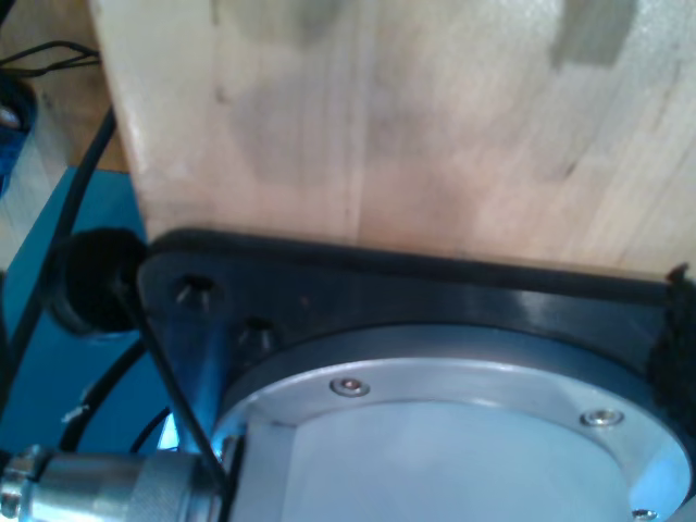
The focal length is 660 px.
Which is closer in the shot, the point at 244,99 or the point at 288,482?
the point at 244,99

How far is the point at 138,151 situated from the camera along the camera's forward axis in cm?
11.8

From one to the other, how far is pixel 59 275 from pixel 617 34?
11.4cm

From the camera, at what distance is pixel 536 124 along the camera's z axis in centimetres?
10.7

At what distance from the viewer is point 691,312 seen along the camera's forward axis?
123 mm

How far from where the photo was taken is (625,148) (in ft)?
0.357

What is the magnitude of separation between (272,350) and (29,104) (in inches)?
47.01

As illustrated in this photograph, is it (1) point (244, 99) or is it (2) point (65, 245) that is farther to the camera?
(2) point (65, 245)

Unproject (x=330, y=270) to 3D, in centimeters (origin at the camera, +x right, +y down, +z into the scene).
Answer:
(-0.3, 0.1, 12.9)

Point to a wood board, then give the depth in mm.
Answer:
(435, 109), 106 mm

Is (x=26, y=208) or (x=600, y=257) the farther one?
(x=26, y=208)

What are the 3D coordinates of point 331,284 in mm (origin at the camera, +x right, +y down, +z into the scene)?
(-3, 4, 131)

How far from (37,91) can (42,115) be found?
52mm

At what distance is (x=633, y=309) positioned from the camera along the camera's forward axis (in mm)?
131

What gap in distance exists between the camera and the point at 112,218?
1106 millimetres

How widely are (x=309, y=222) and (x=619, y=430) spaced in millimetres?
82

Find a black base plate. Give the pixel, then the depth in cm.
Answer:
(327, 283), 13.1 cm

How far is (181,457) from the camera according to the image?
0.506 feet

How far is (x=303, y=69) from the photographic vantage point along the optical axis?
0.338 ft
